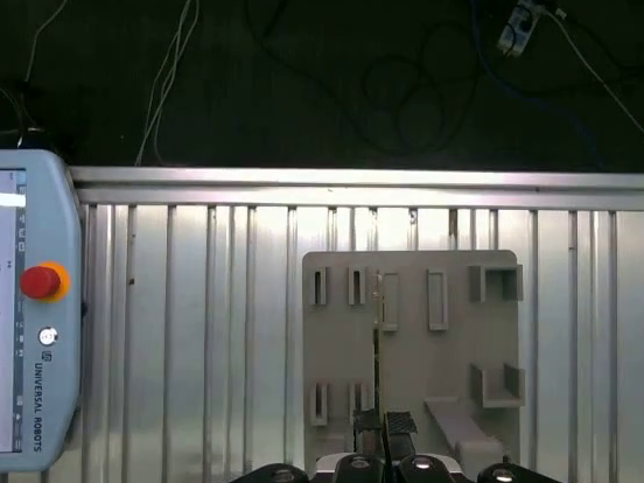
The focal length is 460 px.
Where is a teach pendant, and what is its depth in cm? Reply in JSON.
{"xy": [14, 317], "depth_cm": 42.2}
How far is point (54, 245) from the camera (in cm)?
42.1
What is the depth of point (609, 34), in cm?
130.9
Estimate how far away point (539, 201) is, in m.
0.46
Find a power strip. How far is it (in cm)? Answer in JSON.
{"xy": [522, 14], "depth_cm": 128.3}
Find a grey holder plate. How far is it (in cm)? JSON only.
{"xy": [448, 342], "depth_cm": 44.5}
